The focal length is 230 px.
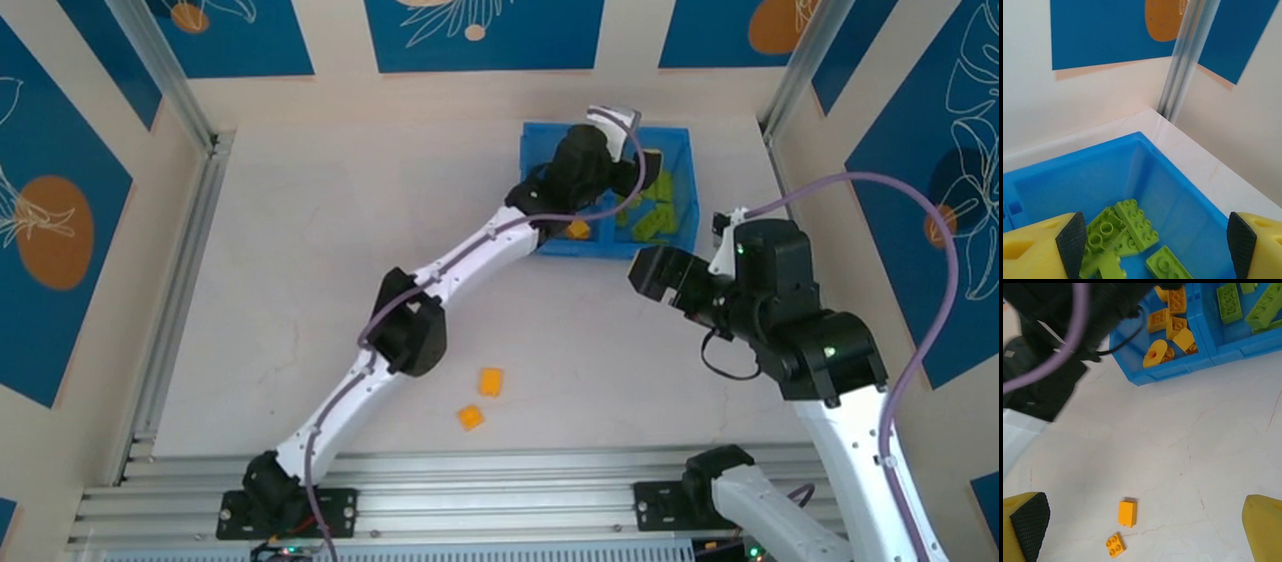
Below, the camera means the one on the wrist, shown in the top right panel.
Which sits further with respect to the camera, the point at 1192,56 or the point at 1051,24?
the point at 1192,56

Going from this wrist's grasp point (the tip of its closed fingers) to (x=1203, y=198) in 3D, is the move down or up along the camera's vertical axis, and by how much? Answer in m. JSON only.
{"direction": "down", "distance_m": 0.022}

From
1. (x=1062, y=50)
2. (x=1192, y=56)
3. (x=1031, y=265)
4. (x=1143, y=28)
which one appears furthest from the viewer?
(x=1192, y=56)

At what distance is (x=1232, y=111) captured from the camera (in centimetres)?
44.6

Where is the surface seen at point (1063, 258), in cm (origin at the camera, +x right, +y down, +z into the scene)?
(-2.5, 3.9, 7.5)

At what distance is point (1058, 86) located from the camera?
33.8 cm

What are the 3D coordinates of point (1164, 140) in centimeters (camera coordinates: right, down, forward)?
(4.4, 0.2, 45.7)

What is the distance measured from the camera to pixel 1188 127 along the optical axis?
0.538 meters

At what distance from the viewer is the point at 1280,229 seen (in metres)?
0.071

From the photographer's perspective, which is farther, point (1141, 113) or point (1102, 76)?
point (1141, 113)

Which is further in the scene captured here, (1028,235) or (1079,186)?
(1079,186)

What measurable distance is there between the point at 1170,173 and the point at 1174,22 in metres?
0.310

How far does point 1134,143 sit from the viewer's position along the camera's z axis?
10.43 inches

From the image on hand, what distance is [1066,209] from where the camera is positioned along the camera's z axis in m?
0.258

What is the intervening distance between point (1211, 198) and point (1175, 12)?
330mm

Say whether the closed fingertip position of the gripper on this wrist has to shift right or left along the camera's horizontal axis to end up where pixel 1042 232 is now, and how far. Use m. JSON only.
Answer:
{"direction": "left", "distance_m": 0.038}

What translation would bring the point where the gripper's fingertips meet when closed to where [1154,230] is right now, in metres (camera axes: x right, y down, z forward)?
(0.008, 0.079, 0.189)

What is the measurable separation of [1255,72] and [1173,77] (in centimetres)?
16.8

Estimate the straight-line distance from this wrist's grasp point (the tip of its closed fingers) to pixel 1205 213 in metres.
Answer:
0.136

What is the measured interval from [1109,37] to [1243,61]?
24.0cm

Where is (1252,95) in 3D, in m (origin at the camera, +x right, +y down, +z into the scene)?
(0.201, -0.081, 0.409)

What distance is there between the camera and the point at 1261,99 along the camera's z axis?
399 mm

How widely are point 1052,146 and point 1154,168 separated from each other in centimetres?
20.7

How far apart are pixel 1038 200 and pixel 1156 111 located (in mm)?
383

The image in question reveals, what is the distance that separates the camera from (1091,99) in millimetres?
395

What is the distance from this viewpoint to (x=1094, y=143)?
0.408 m

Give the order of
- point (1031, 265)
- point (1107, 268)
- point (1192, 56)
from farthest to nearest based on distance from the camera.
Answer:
point (1192, 56) > point (1107, 268) > point (1031, 265)
